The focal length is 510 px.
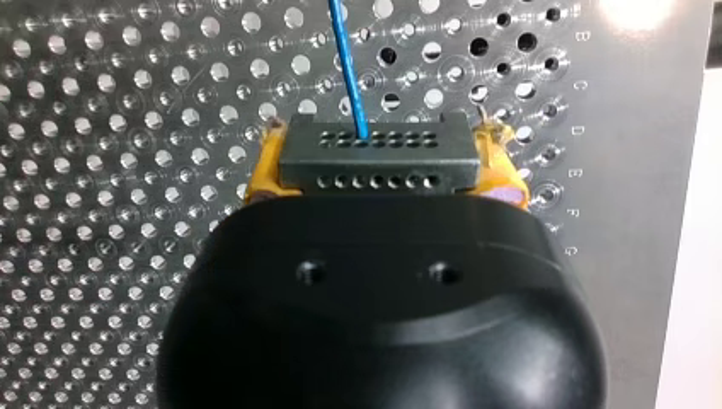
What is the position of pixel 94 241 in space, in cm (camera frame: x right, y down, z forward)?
(-15.3, 1.8, 29.5)

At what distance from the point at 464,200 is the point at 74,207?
0.264 metres

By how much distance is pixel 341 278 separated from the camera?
0.252ft

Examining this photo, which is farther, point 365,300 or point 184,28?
point 184,28

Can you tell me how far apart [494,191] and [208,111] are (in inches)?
6.97

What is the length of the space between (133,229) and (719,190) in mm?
319

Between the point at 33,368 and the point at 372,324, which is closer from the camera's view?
the point at 372,324

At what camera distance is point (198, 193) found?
0.898 ft

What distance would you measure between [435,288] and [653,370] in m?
0.261

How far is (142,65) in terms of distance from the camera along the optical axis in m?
0.250

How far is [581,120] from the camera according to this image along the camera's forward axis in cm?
23.2

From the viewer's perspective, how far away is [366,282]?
76 mm

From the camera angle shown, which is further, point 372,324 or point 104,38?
point 104,38

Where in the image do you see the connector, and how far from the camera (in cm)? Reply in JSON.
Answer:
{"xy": [375, 154], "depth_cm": 12.3}

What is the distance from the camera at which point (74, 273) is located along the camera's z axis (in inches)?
12.07

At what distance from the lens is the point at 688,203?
273mm

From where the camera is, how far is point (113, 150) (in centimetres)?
27.1

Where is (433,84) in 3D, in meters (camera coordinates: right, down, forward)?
(0.034, -0.058, 0.234)
